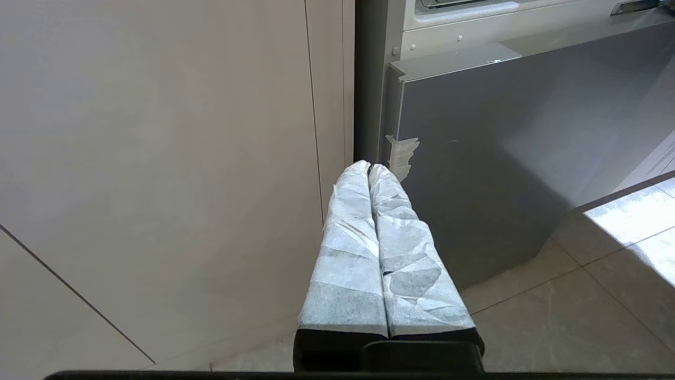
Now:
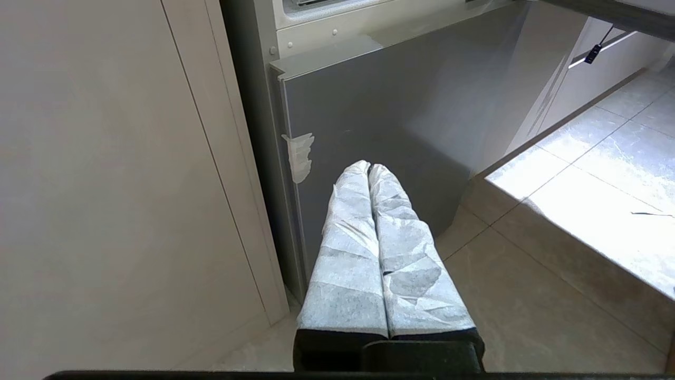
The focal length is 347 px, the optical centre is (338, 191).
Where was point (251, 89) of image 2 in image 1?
[364, 87]
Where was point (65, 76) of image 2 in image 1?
[213, 57]
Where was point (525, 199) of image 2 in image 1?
[632, 245]
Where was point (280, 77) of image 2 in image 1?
[401, 78]
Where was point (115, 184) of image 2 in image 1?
[229, 159]
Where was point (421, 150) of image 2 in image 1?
[523, 172]
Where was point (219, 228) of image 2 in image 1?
[306, 215]
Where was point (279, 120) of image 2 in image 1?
[388, 121]
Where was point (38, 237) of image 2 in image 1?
[161, 194]
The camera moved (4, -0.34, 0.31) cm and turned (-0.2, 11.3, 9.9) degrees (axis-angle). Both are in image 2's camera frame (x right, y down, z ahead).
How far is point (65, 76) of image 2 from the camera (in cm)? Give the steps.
Same point in image 1: (213, 57)
Lens distortion: small
With the camera's turn undone = (213, 57) rotated by (0.2, -11.3, -9.9) degrees = (104, 74)
Disparity in x = 104 - 65 = 39 px
Pixels from centre = 104 - 338 = -234 px
Depth = (focal length · move right - pixels from centre · move ahead) / disparity = (347 · 4 - (-234) · 0.31) / 39 = (1388 - (-72.54)) / 39 = 1460.54 / 39 = 37.4 cm
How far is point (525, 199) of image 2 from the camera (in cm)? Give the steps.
Same point in image 1: (632, 245)
Lens distortion: small
With the camera's turn undone = (632, 245) rotated by (0.2, -11.3, -9.9) degrees = (534, 198)
Disparity in x = 534 - 525 = 9 px, too small to triangulate
Depth ≈ 138.3 cm
